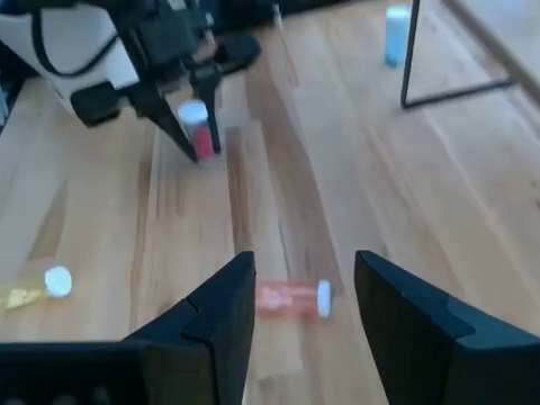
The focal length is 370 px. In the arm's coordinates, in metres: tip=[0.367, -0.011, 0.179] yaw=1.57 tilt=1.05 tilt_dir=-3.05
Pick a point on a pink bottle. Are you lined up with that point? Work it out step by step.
Pink bottle: at (291, 297)
Where the gripper would land if it went straight down: (335, 395)
Gap right in the image ~ -0.028 m
Gap up in the image ~ 0.072 m
Image right, in the arm's axes = (cos(yaw), sin(yaw)) = (cos(1.57), sin(1.57)) = (0.001, 1.000)
Image up, in the arm's axes = (-sin(yaw), cos(yaw)) = (-1.000, 0.001)
Move = gap right * image right + gap up * image up = -0.028 * (0.001, 1.000) + 0.072 * (-1.000, 0.001) = (-0.072, -0.028) m
Goal = tip + move = (0.367, -0.011) + (-0.072, -0.028) = (0.295, -0.039) m
Distance to move = sqrt((-0.072)**2 + (-0.028)**2) = 0.077 m
Lined up (within 0.02 m)? 0.077 >= 0.02, so no
